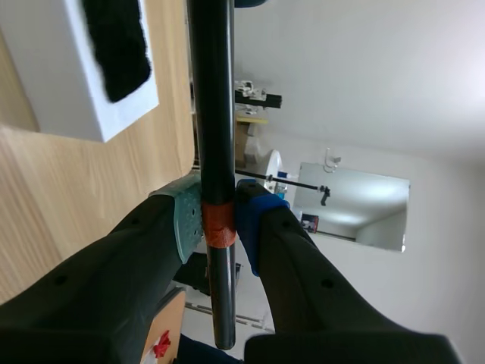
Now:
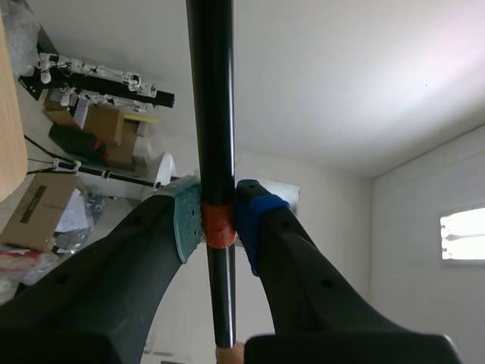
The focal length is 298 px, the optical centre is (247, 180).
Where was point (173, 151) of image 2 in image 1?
[280, 148]
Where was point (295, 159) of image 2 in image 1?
[404, 152]
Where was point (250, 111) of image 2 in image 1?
[354, 106]
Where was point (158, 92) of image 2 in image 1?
[268, 95]
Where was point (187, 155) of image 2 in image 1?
[293, 152]
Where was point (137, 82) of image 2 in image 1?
[250, 88]
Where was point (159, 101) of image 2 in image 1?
[268, 104]
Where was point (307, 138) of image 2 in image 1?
[418, 128]
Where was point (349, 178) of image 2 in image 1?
[472, 171]
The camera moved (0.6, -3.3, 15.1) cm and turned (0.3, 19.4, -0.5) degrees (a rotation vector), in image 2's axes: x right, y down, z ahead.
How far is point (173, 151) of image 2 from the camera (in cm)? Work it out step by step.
Match in image 1: (280, 148)
Lens distortion: small
Without the rotation = (280, 148) rotated by (-0.3, -19.4, 0.5) degrees = (178, 149)
Shift in x = 178 - 173 = 5 px, too small to triangulate
Estimated depth ≈ 251.8 cm
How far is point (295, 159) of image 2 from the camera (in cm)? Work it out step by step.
Match in image 1: (404, 152)
Lens distortion: small
Without the rotation = (404, 152) rotated by (-0.3, -19.4, 0.5) degrees = (291, 157)
Shift in x = 291 - 295 = -4 px, too small to triangulate
Estimated depth ≈ 263.1 cm
